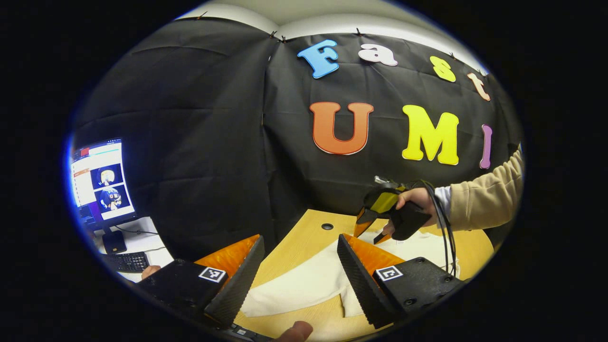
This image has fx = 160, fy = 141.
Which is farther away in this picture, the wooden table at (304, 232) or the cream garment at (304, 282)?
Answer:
wooden table
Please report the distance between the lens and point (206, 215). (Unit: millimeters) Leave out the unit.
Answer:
628
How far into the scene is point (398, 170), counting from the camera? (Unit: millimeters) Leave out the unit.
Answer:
601
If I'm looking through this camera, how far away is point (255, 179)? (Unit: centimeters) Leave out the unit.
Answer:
80.3
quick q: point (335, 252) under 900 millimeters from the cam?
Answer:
yes
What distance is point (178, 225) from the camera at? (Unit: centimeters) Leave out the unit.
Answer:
52.9
